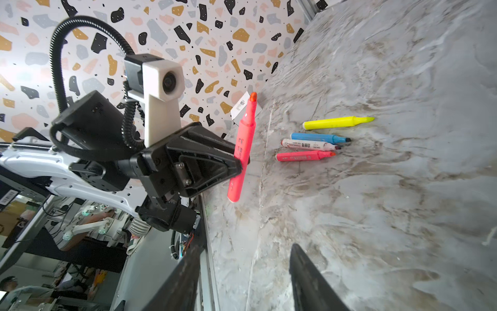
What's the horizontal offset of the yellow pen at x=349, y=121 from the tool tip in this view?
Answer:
Right 0.163 m.
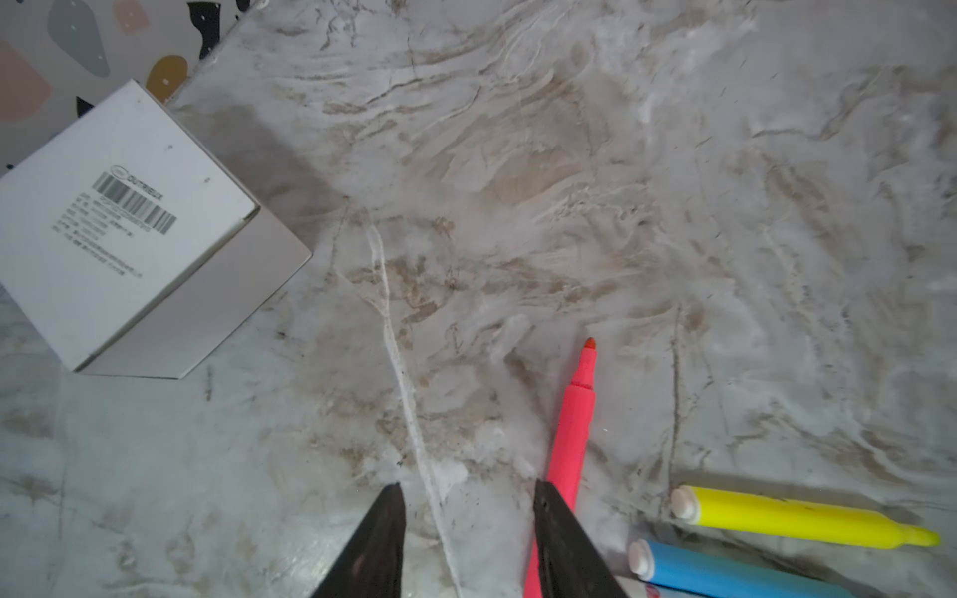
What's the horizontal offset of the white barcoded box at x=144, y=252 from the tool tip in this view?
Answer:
Left 0.134 m.
